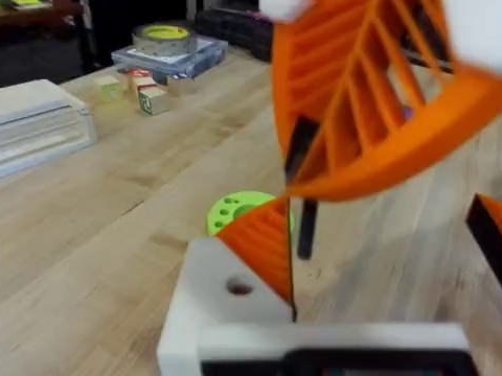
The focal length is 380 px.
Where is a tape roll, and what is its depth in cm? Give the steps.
Location: (161, 40)
Edges: (133, 39), (196, 39)
Size in pixels = 196 − 133 = 63 px
Actual size ≈ 10.8 cm
Depth = focal length × actual size / size in pixels = 380 × 10.8 / 63 = 65.1 cm
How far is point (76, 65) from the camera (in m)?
2.824
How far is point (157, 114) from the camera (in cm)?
57.8
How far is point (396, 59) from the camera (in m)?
0.113
